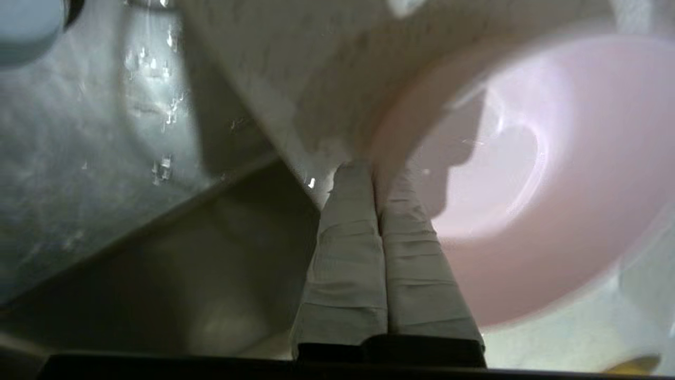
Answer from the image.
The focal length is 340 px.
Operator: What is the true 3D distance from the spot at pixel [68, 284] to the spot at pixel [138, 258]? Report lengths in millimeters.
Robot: 88 millimeters
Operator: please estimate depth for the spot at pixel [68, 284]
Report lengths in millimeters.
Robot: 378 millimeters
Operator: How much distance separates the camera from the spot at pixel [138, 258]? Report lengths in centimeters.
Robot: 37.3 centimeters
